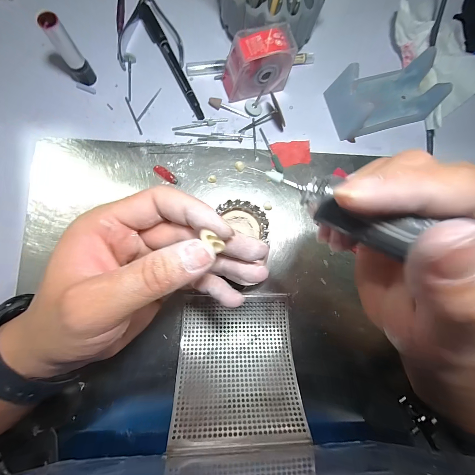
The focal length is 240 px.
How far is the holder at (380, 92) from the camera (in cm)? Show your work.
Edges: (330, 116), (451, 84)
Real size across the line of sight ≈ 13.1 cm
Apparent size = √((451 - 330)² + (116 - 84)²) = 125 px
Depth = focal length × real size / apparent size = 240 × 13.1 / 125 = 25.2 cm
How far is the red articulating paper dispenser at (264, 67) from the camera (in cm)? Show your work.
Edges: (256, 27), (256, 96)
Real size across the line of sight ≈ 6.8 cm
Apparent size = 96 - 27 = 69 px
Depth = focal length × real size / apparent size = 240 × 6.8 / 69 = 23.7 cm
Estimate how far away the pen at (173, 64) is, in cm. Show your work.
Edges: (140, 3), (202, 119)
Real size across the line of sight ≈ 14.0 cm
Apparent size = √((202 - 140)² + (119 - 3)²) = 132 px
Depth = focal length × real size / apparent size = 240 × 14.0 / 132 = 25.5 cm
